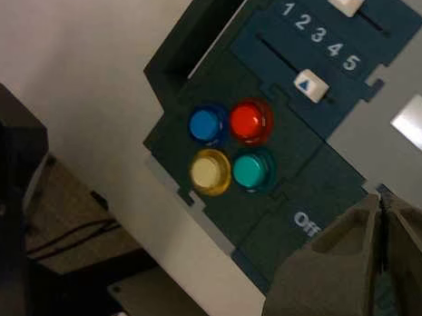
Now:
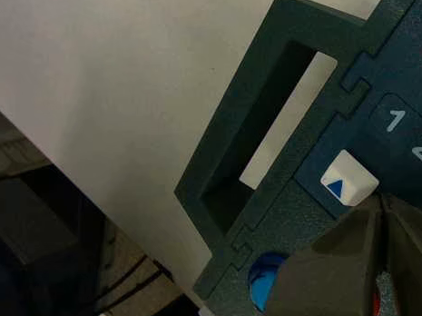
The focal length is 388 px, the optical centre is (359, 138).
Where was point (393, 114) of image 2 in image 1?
[287, 5]
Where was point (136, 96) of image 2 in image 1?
[106, 50]
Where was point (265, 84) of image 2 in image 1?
out of view
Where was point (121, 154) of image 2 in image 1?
[80, 98]
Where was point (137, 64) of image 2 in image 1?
[112, 25]
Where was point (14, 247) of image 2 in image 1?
out of view
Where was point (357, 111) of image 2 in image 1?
[268, 5]
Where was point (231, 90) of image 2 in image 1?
out of view
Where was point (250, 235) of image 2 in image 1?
[194, 91]
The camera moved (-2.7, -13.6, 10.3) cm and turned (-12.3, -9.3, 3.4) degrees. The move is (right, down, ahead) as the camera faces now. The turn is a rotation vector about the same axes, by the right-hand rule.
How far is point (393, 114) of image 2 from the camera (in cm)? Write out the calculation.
In image 1: (287, 5)
Lens distortion: small
Without the rotation = (287, 5) rotated by (12.3, 9.3, -3.4) degrees = (336, -90)
Parallax in y = -90 - 114 = -204 px
Pixels from centre = -90 - 138 = -228 px
Depth = (focal length * move down - pixels from centre * move ahead) / parallax = (388 * (-13.6) - (-228) * 10.3) / (-204) = (-5276.8 - (-2348.4)) / (-204) = -2928.4 / (-204) = 14.4 cm
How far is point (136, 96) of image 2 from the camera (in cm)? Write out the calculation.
In image 1: (106, 50)
Lens distortion: small
Without the rotation = (106, 50) rotated by (12.3, 9.3, -3.4) degrees = (168, -17)
Parallax in y = -17 - 96 = -113 px
Pixels from centre = -17 - 138 = -155 px
Depth = (focal length * move down - pixels from centre * move ahead) / parallax = (388 * (-13.6) - (-155) * 10.3) / (-113) = (-5276.8 - (-1596.5)) / (-113) = -3680.3 / (-113) = 32.6 cm
